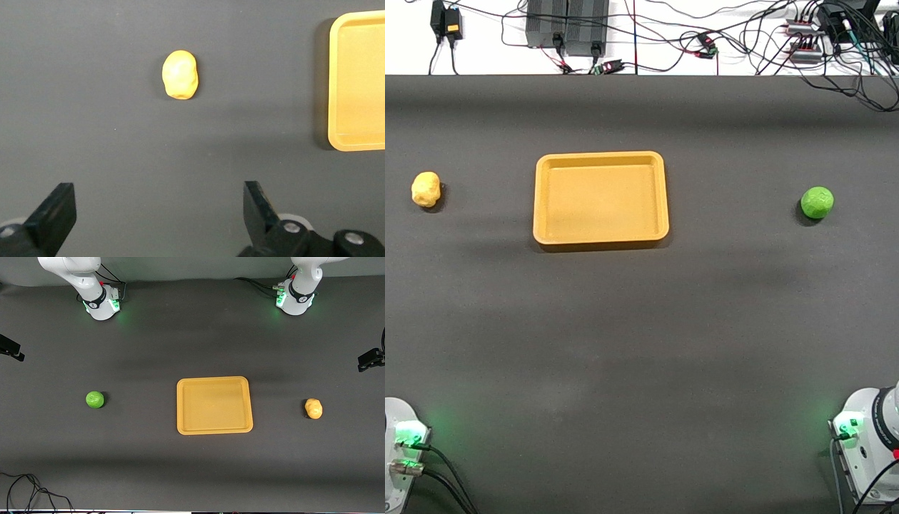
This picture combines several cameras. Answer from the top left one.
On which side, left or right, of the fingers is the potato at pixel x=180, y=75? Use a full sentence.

In this image, the potato at pixel x=180, y=75 sits on the gripper's right.

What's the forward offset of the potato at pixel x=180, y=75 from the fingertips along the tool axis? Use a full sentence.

Along where the gripper points, the separation between its tips and the potato at pixel x=180, y=75 is 367 mm.

